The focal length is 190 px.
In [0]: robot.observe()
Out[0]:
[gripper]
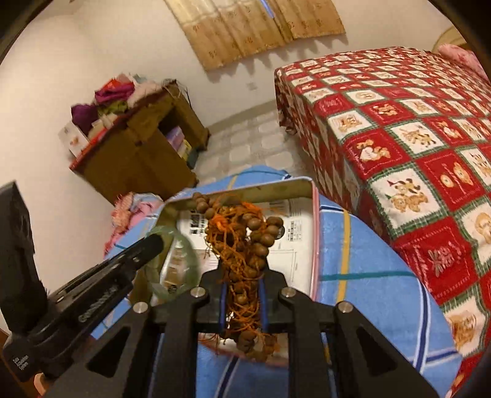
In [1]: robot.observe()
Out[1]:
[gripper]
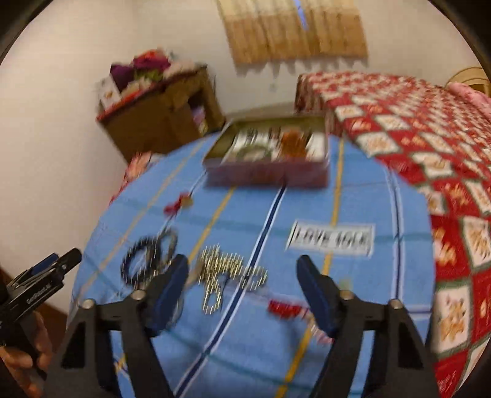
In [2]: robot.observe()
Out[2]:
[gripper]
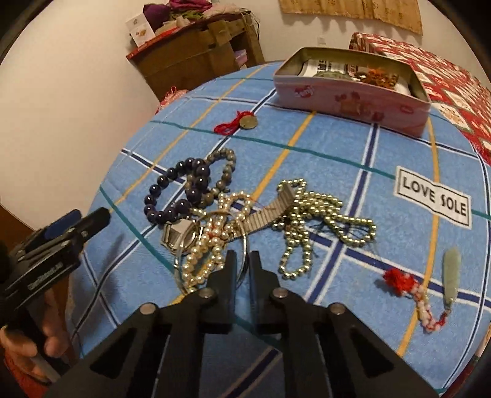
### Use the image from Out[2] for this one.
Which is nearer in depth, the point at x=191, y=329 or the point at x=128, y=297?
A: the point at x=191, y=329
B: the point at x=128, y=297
A

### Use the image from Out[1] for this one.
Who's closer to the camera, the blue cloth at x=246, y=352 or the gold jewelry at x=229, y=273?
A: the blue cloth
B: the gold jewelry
A

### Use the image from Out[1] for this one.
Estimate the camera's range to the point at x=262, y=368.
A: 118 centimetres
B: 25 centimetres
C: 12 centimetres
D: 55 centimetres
C

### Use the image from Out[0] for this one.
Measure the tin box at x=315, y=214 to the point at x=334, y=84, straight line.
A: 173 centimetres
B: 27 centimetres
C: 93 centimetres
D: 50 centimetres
D

